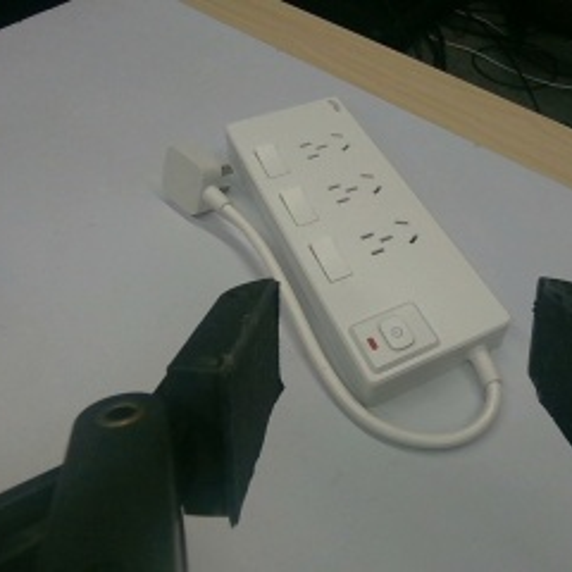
- Which border of the image, right or left, is nearer to the white plastic three-socket power strip?
- Right
- Numbering them 1 and 2 from the right in this photo, which gets number 1, the switch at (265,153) or the white plastic three-socket power strip?
- The white plastic three-socket power strip
